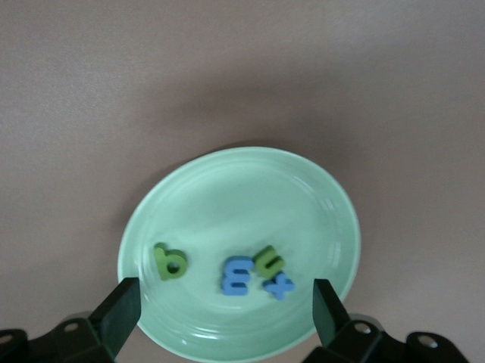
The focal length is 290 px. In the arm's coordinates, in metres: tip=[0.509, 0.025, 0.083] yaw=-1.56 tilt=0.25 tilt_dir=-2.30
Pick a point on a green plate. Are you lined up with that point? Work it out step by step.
Green plate: at (242, 227)
Spot straight below the gripper: (212, 231)
Error right in the picture ≈ 0.026 m
Error up in the picture ≈ 0.001 m
Picture right, in the arm's axes = (cos(yaw), sin(yaw)) = (cos(-1.56), sin(-1.56)) = (0.011, -1.000)
Picture up, in the arm's axes = (-sin(yaw), cos(yaw)) = (1.000, 0.011)
Move = error right · picture right + error up · picture up = 0.026 · (0.011, -1.000) + 0.001 · (1.000, 0.011) = (0.001, -0.026) m
Target = tip + move = (0.509, 0.025) + (0.001, -0.026) = (0.510, -0.001) m
Distance to move = √(0.001² + (-0.026)²) = 0.026 m
Lined up (within 0.02 m)? 0.026 ≥ 0.02, so no
